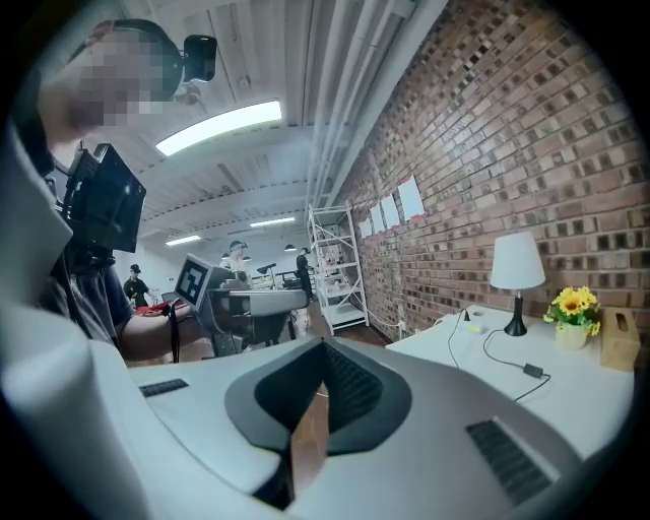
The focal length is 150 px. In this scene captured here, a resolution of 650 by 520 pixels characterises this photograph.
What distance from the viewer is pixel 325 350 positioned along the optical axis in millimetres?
99

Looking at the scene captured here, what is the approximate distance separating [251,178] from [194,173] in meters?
1.03

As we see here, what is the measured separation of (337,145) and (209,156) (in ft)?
5.53

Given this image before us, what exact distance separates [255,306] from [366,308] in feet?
7.52

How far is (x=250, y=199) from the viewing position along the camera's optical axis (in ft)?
9.82

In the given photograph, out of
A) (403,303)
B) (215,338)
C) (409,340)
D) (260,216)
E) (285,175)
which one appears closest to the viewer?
(215,338)

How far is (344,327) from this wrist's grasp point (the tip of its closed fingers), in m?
2.41

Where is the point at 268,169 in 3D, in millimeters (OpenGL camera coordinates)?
(-1005, 1609, -2457)

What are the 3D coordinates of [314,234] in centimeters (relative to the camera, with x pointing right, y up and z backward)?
(-13.9, 33.6, -213.5)

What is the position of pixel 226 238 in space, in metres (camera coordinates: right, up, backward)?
(-2.819, 0.575, -3.994)

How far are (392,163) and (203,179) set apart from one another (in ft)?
9.84

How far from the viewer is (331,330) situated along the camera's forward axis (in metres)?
2.14

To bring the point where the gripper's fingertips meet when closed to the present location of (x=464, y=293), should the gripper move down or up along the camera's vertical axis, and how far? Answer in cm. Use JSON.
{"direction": "down", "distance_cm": 15.1}

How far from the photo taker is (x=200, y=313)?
0.529 feet

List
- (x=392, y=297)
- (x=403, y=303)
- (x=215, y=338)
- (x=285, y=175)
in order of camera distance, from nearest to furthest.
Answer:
1. (x=215, y=338)
2. (x=403, y=303)
3. (x=392, y=297)
4. (x=285, y=175)

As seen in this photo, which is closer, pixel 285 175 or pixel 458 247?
pixel 458 247

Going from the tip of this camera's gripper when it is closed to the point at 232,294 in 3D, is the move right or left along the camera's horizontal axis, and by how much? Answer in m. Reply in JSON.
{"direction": "left", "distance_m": 0.111}

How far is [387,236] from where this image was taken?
4.751 ft

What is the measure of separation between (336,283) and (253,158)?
240.4cm

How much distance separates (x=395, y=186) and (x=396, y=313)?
1230 mm

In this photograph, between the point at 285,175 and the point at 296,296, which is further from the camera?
the point at 285,175

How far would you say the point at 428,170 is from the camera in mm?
799

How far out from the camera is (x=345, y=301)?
3034mm

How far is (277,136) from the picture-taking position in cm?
160.6

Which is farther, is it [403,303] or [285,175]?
[285,175]

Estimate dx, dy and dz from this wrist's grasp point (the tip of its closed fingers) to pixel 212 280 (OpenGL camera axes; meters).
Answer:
(-0.140, 0.023, -0.068)

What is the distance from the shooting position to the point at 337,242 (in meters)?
2.51
